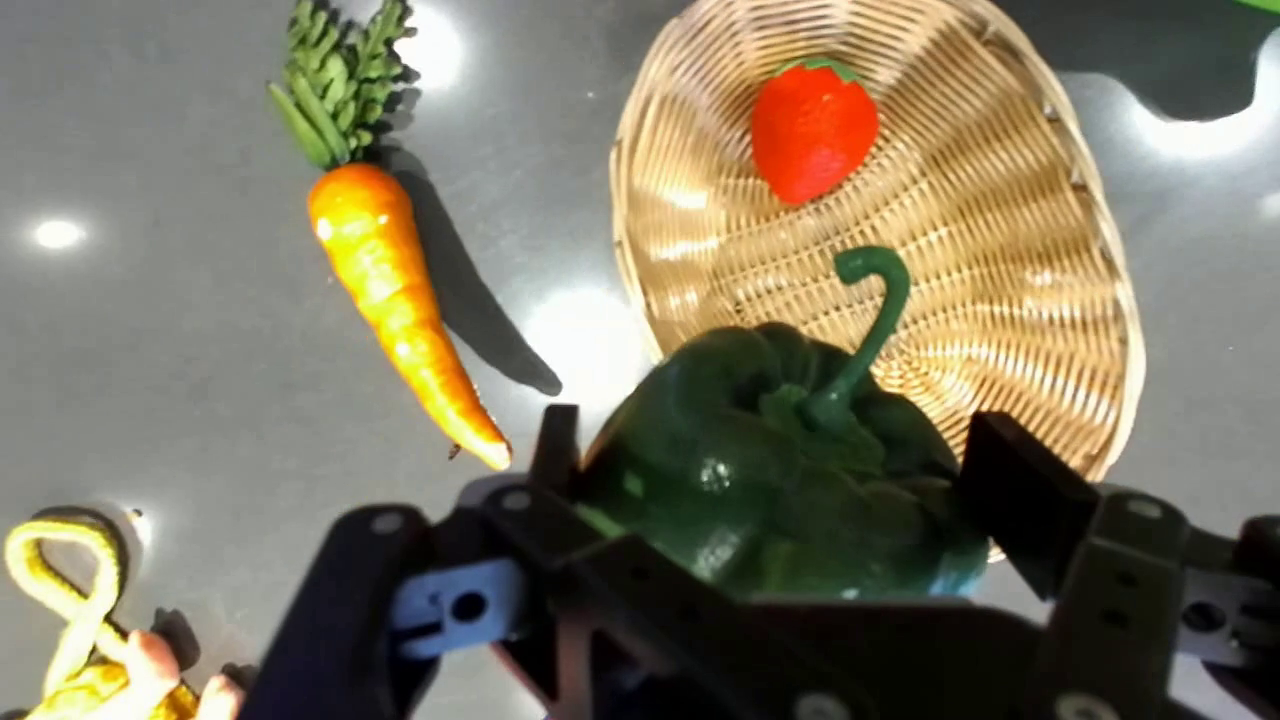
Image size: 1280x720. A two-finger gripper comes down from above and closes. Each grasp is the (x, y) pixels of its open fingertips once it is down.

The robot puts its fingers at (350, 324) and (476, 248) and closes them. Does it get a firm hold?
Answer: Yes

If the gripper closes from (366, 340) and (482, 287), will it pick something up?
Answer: Yes

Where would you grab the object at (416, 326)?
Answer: [[370, 344], [477, 261]]

